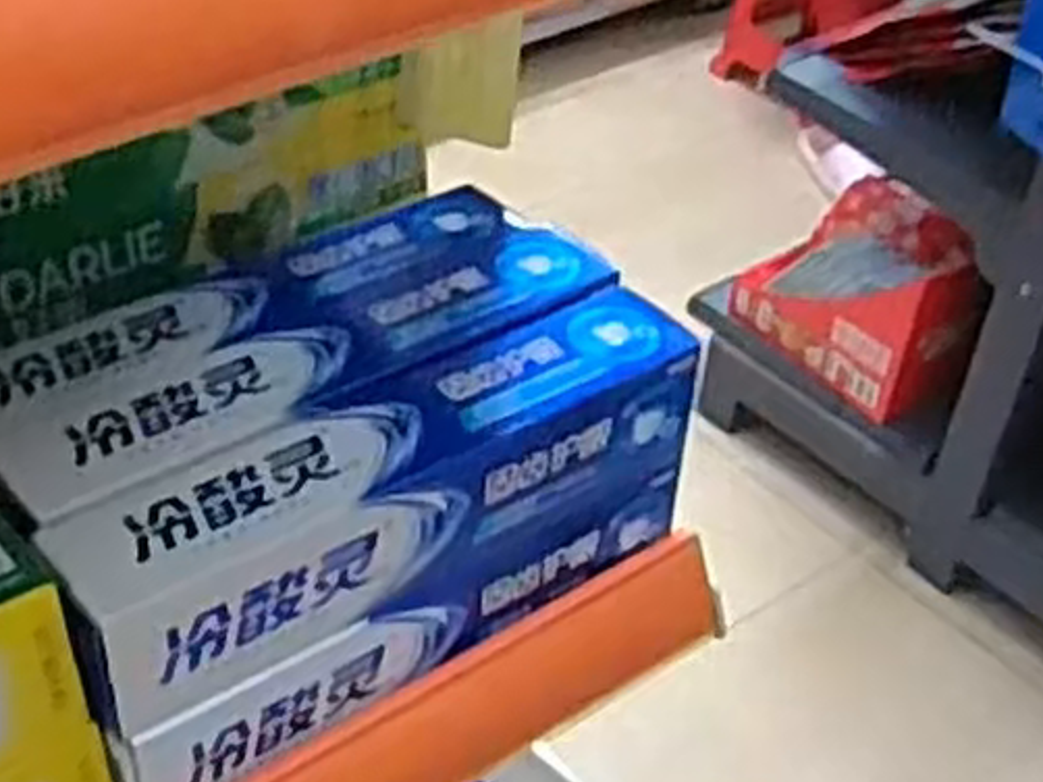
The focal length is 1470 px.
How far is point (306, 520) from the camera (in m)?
0.46
